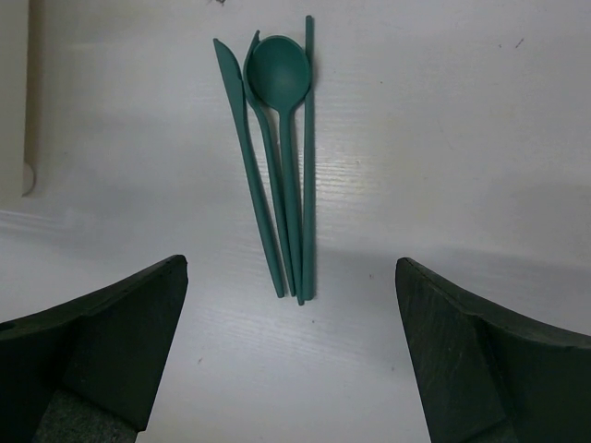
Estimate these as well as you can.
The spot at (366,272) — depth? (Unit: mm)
Somewhere near 237 millimetres.
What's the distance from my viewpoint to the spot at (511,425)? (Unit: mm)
The camera is 69 millimetres from the spot at (511,425).
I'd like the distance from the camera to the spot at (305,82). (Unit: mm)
That's 232 millimetres.
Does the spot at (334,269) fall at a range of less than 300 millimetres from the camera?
Yes
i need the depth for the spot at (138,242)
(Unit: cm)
28.9 centimetres from the camera.
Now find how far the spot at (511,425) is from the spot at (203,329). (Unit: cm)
Somewhere around 24.2 centimetres.
